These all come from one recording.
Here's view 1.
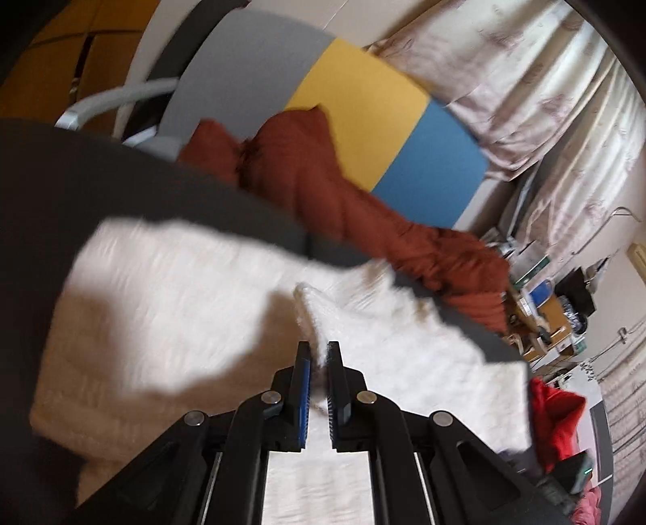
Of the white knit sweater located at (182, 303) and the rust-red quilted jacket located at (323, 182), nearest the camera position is the white knit sweater.
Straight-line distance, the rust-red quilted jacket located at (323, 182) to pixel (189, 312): 39.5 cm.
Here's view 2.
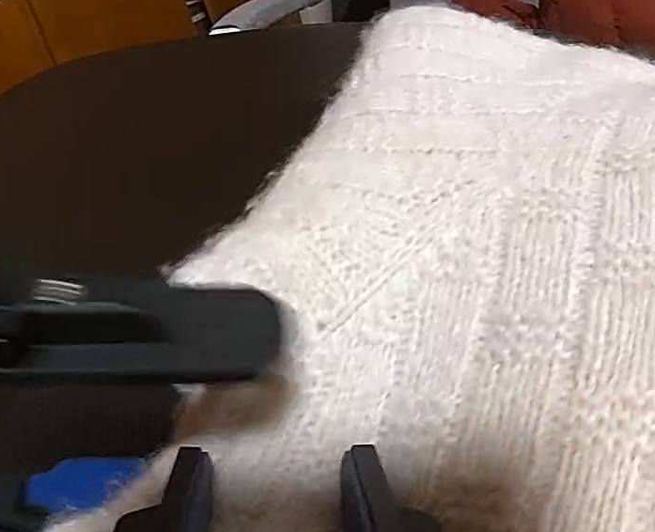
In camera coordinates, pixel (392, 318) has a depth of 13.9 cm.
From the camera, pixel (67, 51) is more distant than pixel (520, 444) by 88.9 cm.
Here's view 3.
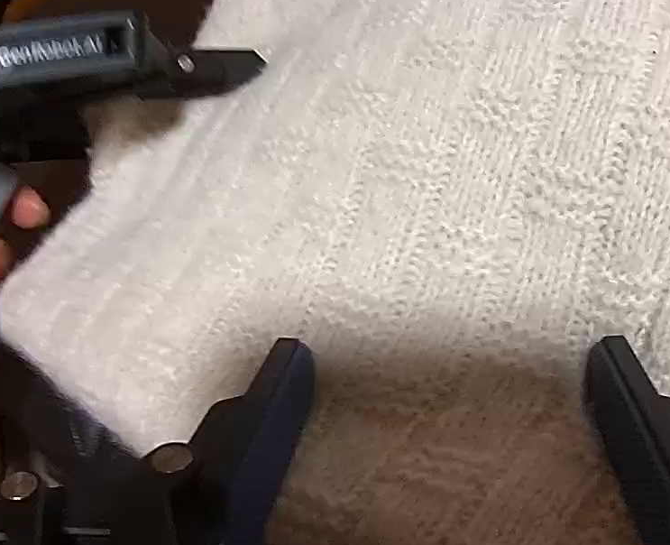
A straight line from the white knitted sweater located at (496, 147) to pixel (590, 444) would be 7.3 cm long.
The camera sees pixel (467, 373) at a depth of 12.2 cm.
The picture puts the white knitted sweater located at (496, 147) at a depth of 12.7 cm.
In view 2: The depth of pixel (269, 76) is 45.5 cm.
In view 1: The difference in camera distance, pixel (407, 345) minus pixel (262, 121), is -37.1 cm.
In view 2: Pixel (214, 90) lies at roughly 46.0 cm from the camera.
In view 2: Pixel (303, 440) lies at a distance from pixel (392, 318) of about 3.6 cm.
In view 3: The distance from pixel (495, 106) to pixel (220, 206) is 8.8 cm.
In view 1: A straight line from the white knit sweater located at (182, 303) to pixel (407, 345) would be 19.8 cm long.
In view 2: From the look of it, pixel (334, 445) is 12.3 cm from the camera.
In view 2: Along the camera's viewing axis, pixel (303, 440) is 12.6 cm out.
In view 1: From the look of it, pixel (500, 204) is 101.5 cm from the camera.
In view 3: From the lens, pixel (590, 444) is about 10.3 cm away.
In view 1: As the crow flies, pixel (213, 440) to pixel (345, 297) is 16.4 cm.
